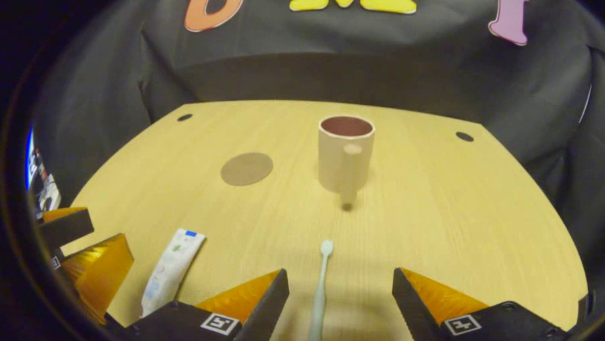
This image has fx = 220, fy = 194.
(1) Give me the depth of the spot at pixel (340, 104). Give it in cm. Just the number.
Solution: 62
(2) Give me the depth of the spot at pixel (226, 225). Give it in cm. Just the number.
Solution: 27
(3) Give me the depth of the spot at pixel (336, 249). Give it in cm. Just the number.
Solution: 23
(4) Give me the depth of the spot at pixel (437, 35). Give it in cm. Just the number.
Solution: 37
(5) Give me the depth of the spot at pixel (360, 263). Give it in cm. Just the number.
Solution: 21
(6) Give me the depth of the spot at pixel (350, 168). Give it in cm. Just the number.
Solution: 24
